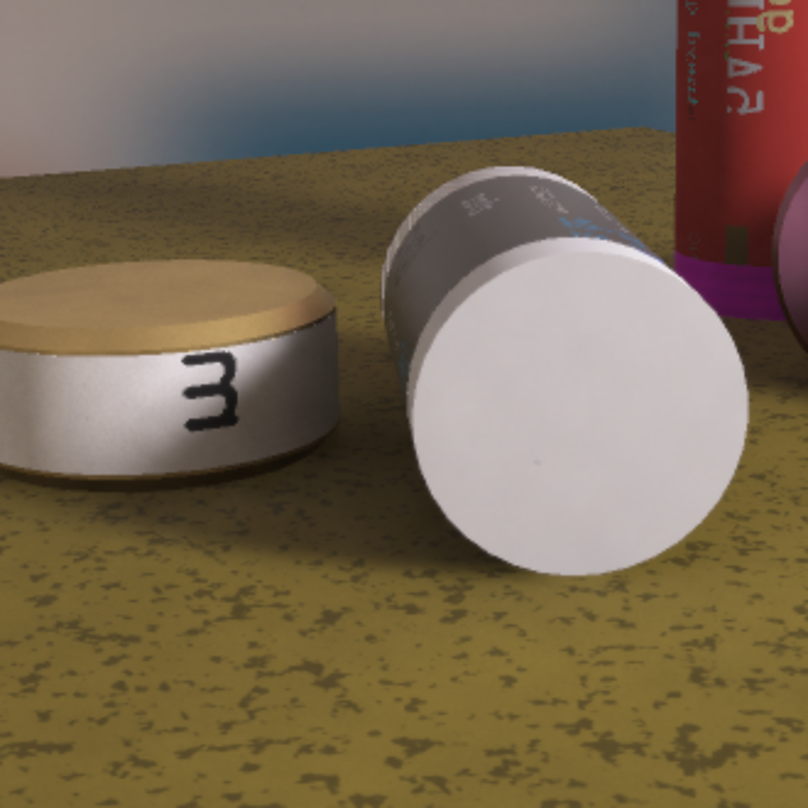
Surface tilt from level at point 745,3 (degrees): 90
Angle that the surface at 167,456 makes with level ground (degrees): 90
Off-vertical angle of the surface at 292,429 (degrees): 0
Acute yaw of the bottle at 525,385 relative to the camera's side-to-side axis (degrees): 86
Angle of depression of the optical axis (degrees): 15
